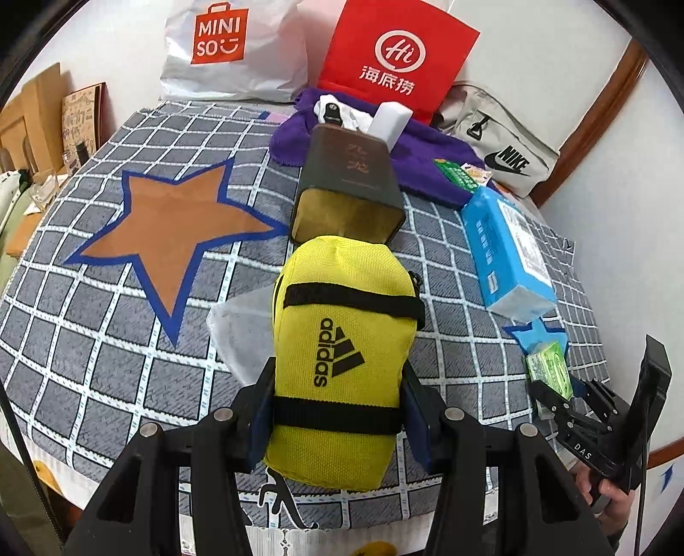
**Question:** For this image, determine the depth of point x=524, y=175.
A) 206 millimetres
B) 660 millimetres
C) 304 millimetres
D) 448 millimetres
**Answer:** D

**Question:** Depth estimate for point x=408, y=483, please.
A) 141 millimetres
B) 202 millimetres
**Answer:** A

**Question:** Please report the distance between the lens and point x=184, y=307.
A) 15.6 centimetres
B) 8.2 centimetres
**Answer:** A

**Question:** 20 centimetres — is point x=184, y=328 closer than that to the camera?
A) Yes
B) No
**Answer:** A

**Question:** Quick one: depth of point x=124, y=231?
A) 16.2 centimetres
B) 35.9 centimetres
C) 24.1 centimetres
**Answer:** A

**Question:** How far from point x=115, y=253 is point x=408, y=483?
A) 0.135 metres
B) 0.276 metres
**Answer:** B

